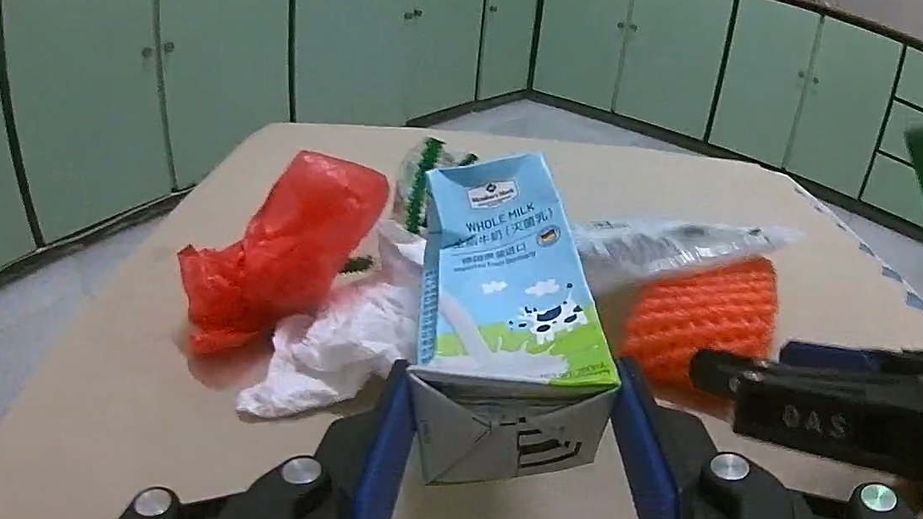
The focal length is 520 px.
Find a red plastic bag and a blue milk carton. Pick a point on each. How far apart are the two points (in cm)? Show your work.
Red plastic bag: at (323, 204), depth ≈ 20.5 cm
Blue milk carton: at (515, 372), depth ≈ 11.4 cm
Offset in the image plane ≈ 9.1 cm
Depth offset = 20.5 - 11.4 = 9.1 cm
Distance = sqrt(offset in the image plane^2 + depth offset^2) = sqrt(9.1^2 + 9.1^2) = 12.9 cm
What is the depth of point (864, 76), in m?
1.57
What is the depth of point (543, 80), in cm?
242.1
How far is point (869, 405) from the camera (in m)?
0.10
